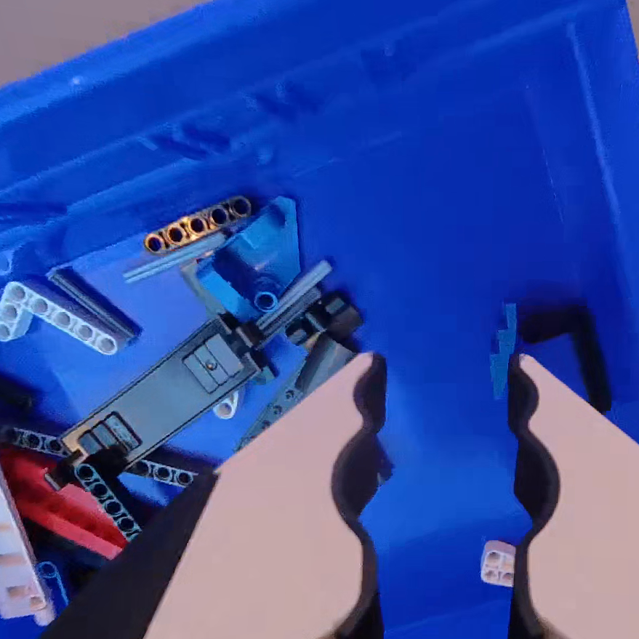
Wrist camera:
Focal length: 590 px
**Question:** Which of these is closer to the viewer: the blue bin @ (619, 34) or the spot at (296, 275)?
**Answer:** blue bin @ (619, 34)

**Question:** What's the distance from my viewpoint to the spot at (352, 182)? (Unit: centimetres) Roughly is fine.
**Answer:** 20

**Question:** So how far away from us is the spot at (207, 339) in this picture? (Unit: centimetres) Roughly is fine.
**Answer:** 21

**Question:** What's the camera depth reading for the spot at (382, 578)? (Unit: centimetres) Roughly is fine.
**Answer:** 23

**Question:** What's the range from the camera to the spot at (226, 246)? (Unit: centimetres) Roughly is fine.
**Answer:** 21

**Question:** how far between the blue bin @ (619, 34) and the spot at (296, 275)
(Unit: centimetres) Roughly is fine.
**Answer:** 12

